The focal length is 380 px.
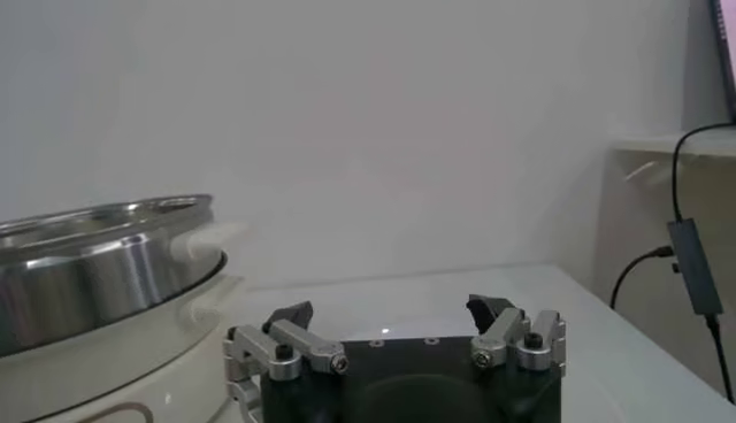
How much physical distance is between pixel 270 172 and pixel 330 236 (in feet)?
0.520

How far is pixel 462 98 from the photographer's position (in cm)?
65.2

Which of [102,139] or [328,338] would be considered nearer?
[328,338]

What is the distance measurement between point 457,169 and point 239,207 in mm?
403

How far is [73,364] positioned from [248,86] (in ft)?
1.603

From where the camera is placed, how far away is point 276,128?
666mm

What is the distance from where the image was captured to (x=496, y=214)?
0.703 m

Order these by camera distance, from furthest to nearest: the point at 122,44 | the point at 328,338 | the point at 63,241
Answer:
the point at 122,44
the point at 328,338
the point at 63,241

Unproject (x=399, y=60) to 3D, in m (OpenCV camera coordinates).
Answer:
(0.046, -0.260, 0.636)

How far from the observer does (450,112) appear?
25.92 inches

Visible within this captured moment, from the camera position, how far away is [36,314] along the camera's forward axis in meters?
0.278

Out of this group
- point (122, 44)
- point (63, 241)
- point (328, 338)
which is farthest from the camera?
point (122, 44)

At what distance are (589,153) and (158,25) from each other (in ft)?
2.513

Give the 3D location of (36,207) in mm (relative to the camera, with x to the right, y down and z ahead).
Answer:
(-630, -16, 708)

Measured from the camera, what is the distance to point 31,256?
10.89 inches

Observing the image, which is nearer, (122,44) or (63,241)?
(63,241)

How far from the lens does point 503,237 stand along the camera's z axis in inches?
28.09

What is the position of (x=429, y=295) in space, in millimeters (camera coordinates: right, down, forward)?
(94, 131, 625)

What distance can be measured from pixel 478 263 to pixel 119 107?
0.704 meters

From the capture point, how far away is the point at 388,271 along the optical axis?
731 mm

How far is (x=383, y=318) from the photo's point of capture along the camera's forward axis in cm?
55.9

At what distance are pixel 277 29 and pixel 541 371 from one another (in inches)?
25.20
